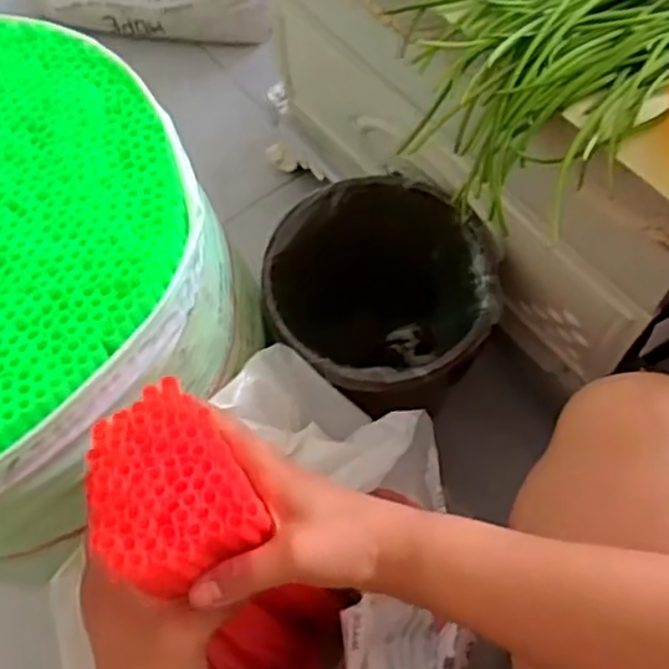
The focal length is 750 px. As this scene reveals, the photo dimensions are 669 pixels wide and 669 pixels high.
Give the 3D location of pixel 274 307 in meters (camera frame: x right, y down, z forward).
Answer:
(-0.056, -0.025, 0.713)

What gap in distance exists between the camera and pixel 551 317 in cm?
75.2

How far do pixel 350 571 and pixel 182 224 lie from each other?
0.227m

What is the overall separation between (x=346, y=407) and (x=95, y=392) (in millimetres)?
301

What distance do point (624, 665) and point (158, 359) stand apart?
300 mm

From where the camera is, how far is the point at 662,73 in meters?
0.508

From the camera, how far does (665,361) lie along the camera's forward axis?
0.673 m

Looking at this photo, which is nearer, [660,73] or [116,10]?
[660,73]

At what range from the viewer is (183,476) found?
38.2 centimetres

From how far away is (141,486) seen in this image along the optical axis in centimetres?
38.0

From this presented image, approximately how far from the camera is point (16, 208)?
1.524ft

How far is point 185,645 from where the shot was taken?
410 mm

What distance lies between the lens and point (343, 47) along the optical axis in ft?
2.702

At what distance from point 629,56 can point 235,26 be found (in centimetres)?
87.6

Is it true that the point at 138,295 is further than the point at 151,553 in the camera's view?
Yes

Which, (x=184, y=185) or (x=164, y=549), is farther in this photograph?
(x=184, y=185)

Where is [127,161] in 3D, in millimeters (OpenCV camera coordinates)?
(-129, -110, 485)

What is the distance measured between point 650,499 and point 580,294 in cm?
32.4

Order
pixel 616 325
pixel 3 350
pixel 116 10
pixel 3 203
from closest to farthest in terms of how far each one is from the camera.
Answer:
pixel 3 350 < pixel 3 203 < pixel 616 325 < pixel 116 10

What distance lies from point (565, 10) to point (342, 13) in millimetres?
324

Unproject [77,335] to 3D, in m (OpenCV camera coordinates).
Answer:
(-0.138, 0.000, 0.421)

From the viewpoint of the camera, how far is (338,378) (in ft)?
2.253

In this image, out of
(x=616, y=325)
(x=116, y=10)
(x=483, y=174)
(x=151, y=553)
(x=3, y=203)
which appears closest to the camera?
(x=151, y=553)
